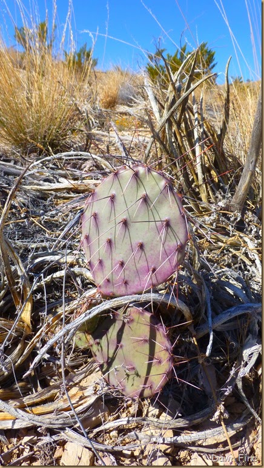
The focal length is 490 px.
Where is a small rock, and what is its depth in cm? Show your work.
Position in the image: (77, 456)
Opposite edges: (63, 453), (94, 458)
Size in the image = sqrt((94 - 63)^2 + (458 - 453)^2) = 31 px
Physical size ≈ 3.6 cm
Distance = focal length * physical size / size in the image = 490 * 3.6 / 31 = 56.9 cm
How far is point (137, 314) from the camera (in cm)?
55.4
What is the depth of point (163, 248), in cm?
49.9
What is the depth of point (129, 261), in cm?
51.6
